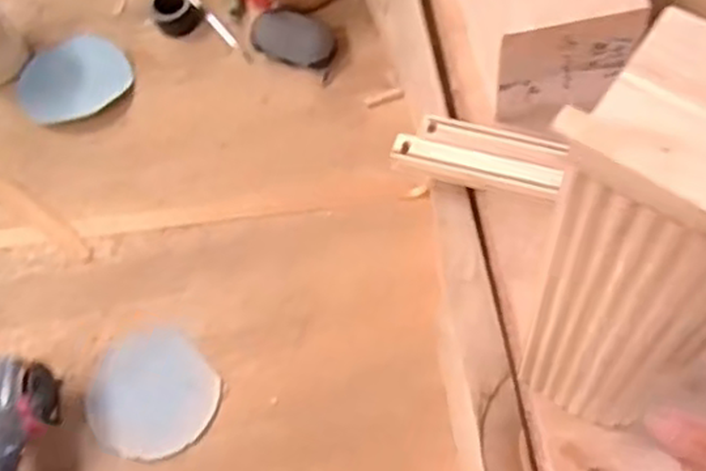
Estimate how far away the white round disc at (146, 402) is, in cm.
69.8
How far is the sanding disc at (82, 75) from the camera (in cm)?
82.6
